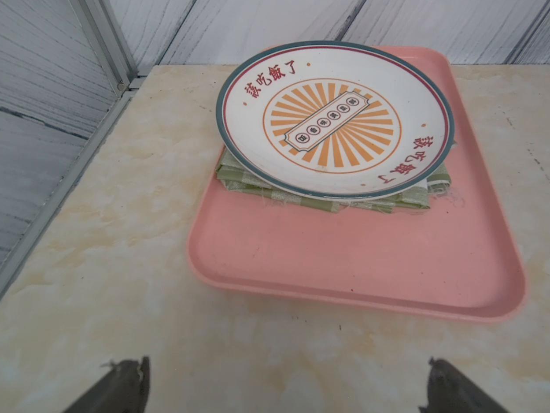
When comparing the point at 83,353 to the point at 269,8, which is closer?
the point at 83,353

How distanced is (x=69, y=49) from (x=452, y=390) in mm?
434

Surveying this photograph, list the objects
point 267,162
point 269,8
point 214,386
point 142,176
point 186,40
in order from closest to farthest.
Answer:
point 214,386, point 267,162, point 142,176, point 269,8, point 186,40

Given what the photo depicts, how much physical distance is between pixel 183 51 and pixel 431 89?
0.302 meters

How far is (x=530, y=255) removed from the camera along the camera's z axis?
20.0 cm

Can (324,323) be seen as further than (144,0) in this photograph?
No

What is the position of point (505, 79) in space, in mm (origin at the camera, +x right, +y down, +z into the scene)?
(251, -130, 321)

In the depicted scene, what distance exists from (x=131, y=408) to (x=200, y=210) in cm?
13.8

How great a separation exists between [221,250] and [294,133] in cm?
11.4

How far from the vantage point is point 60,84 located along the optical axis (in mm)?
327

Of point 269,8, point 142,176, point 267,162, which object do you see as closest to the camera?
point 267,162

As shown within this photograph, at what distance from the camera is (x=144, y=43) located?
38.3 centimetres

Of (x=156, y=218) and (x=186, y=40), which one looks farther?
(x=186, y=40)

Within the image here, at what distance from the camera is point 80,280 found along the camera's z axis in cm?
20.6

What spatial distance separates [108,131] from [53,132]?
2.22 inches

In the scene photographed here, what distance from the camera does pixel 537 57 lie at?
354mm

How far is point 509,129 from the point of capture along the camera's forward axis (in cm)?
27.2

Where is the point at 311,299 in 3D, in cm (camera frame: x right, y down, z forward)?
(2.2, 5.2, 17.9)

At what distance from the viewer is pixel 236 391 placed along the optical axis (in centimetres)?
16.3

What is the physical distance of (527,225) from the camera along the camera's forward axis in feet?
0.698

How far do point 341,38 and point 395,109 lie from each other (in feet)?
0.482

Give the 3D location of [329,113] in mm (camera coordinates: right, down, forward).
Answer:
(50, -80, 269)

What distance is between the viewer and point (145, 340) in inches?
7.08
